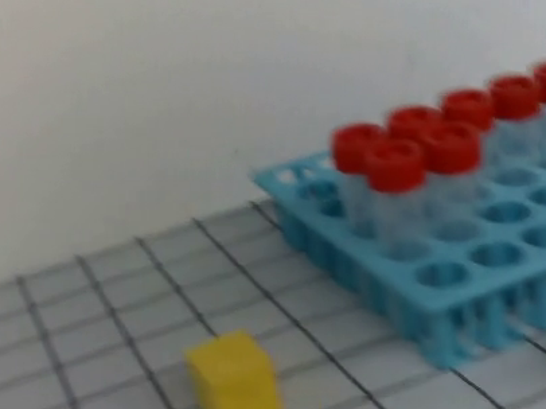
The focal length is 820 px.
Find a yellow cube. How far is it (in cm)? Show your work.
Location: (231, 372)
Opposite edges: (198, 394), (274, 371)
Apparent size = sqrt((274 - 198)**2 + (394 - 371)**2) = 79 px
Actual size ~ 4.2 cm
Distance from the camera = focal length * actual size / apparent size = 820 * 4.2 / 79 = 43.6 cm
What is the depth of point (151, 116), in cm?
58.4
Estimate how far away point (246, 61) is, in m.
0.590
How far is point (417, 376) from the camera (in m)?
0.438
